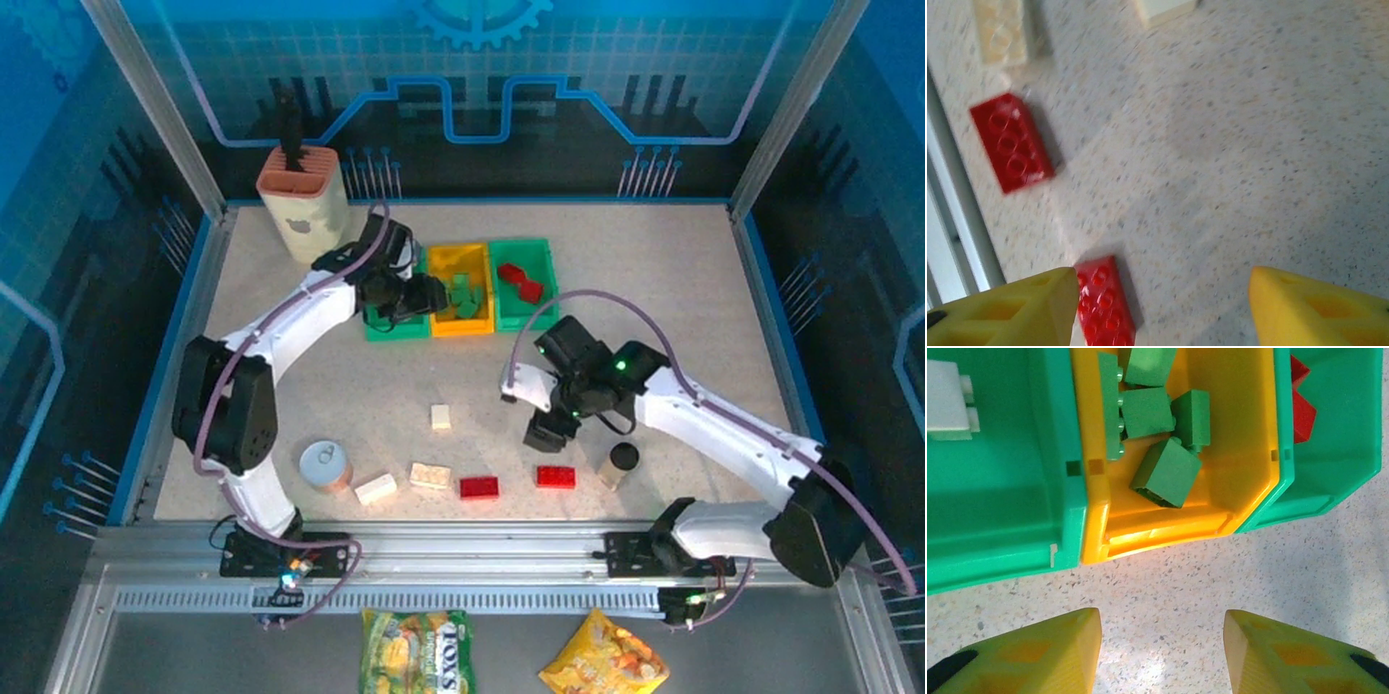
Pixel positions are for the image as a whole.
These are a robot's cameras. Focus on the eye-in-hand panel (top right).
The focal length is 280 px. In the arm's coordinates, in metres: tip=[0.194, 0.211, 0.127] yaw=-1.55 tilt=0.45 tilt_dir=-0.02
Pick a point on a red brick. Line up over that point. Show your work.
Red brick: pixel (1104, 306)
Going straight down, the gripper lands at: (1159, 222)
Offset right in the picture ≈ -0.038 m
Offset up in the picture ≈ -0.054 m
Picture right, in the arm's axes = (cos(yaw), sin(yaw)) = (cos(-1.55), sin(-1.55)) = (0.021, -1.000)
Picture up, in the arm's axes = (-sin(yaw), cos(yaw)) = (1.000, 0.021)
Move = offset right * picture right + offset up * picture up = -0.038 * (0.021, -1.000) + (-0.054) * (1.000, 0.021) = (-0.055, 0.037) m
New position = tip + move = (0.194, 0.211) + (-0.055, 0.037) = (0.139, 0.248) m
Length of the move = sqrt((-0.055)^2 + 0.037^2) = 0.066 m
Lined up to begin with (within 0.02 m)? 0.066 >= 0.02, so no
